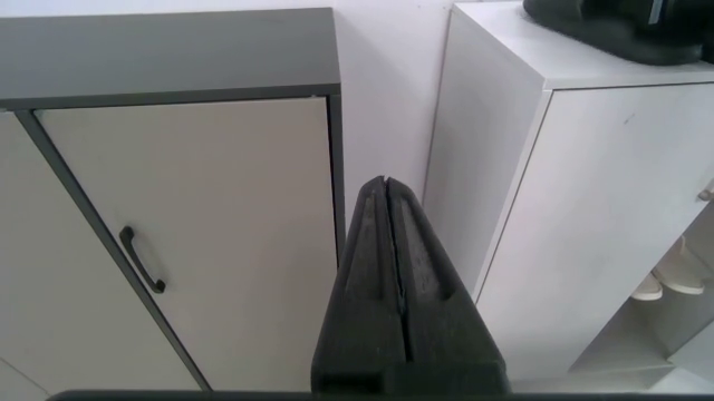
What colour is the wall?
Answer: The wall is white.
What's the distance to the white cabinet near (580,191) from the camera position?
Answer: 348 millimeters
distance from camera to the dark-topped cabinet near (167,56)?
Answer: 318 millimeters
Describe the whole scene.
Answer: A dark gripper with its jaws together points towards a wall between two cabinets. The cabinet on the left has pale doors, a dark frame and a curved handle. The one on the right is white, with a black object on top and pale footwear on a shelf at its side.
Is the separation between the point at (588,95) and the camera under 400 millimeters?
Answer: yep
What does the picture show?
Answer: It shows a robot gripper in front of two cabinets standing against a wall.
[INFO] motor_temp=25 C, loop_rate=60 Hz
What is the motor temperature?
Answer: 25 C
